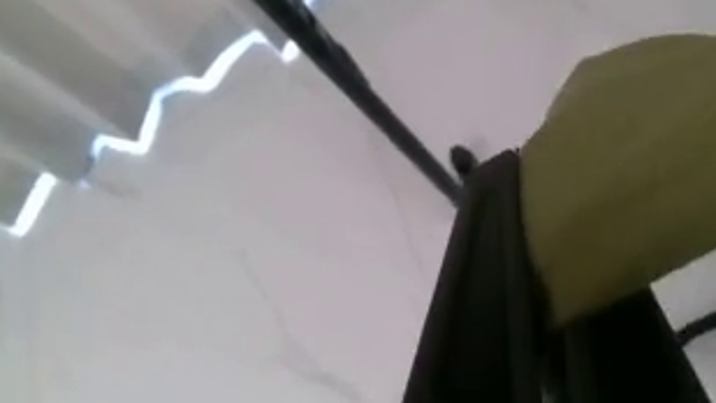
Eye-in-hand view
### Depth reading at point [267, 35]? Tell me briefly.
About 1.57 meters from the camera.

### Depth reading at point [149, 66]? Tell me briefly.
About 1.62 meters from the camera.

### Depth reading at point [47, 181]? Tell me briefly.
About 1.72 meters from the camera.

